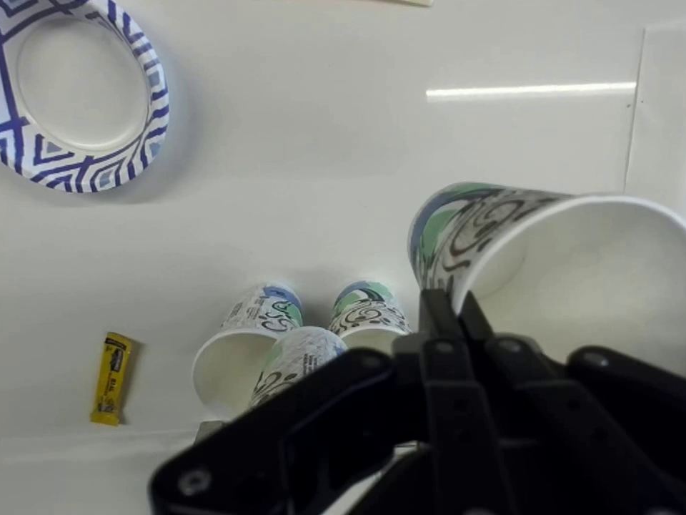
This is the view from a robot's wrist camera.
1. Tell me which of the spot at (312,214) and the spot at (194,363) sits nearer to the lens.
the spot at (194,363)
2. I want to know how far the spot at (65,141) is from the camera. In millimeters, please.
433 mm
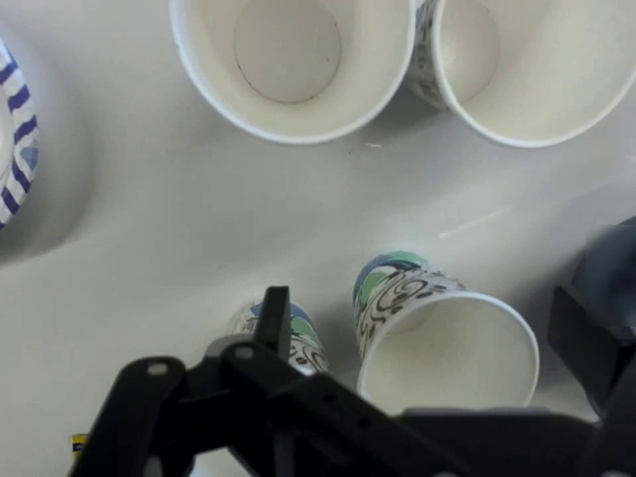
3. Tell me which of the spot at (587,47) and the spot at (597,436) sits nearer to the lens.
the spot at (597,436)
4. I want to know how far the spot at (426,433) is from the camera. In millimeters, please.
88 mm
